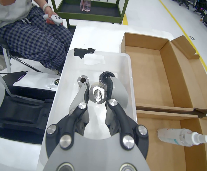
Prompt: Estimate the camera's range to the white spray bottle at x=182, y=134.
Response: 186 mm.

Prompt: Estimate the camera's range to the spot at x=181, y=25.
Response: 1901 mm.

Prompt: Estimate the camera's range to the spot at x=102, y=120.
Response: 276 mm.

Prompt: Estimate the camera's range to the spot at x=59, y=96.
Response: 203 mm.

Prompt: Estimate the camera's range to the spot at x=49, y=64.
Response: 565 mm.

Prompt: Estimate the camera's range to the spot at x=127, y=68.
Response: 259 mm.

